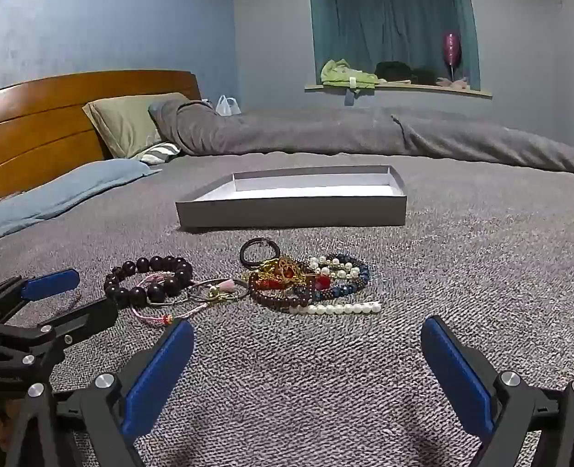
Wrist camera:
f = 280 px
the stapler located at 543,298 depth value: stapler not visible
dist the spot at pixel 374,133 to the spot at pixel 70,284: 84 cm
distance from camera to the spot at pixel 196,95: 179 cm
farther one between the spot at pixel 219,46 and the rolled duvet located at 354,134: the spot at pixel 219,46
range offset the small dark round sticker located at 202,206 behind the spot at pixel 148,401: not found
